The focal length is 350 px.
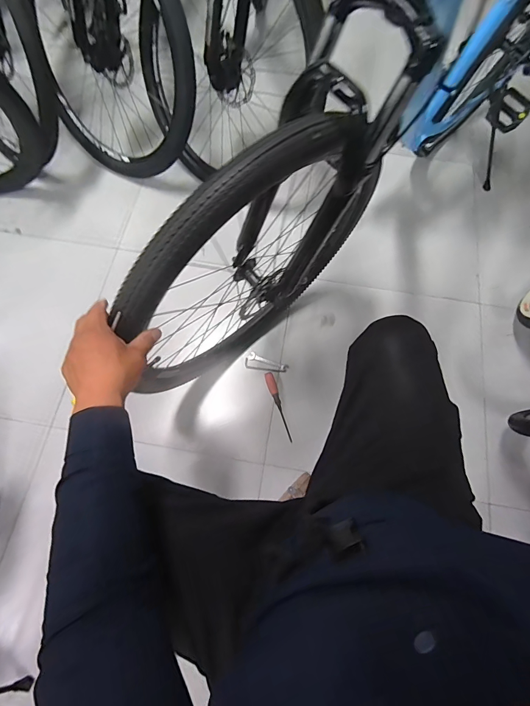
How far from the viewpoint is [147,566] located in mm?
368

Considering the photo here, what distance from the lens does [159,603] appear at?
0.35 metres

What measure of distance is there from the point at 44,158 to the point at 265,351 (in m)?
0.87

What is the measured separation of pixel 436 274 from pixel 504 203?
1.298 ft

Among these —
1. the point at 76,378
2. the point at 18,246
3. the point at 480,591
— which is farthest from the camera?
the point at 18,246

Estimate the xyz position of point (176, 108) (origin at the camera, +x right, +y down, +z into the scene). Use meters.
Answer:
(-0.261, -0.722, 1.039)

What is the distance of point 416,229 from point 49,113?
3.835 feet

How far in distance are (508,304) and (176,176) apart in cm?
121.0

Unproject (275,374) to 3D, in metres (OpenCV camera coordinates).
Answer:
(0.031, 0.064, 1.037)

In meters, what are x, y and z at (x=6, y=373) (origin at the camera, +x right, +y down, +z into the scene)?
(-0.792, 0.064, 1.080)

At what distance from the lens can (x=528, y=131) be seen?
4.260 feet

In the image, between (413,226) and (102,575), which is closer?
(102,575)

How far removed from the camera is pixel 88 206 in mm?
1240

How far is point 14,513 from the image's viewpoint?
918mm

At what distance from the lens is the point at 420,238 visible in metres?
1.17

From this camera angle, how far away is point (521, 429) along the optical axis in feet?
2.69

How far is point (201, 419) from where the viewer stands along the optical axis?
936mm

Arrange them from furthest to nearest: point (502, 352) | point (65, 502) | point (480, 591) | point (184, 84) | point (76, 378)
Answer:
point (502, 352) → point (184, 84) → point (76, 378) → point (65, 502) → point (480, 591)

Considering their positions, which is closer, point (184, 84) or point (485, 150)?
point (184, 84)

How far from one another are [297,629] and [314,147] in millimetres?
557

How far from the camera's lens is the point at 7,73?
107.0 cm

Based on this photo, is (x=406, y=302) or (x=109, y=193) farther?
(x=109, y=193)

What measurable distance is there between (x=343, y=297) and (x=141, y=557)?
938mm
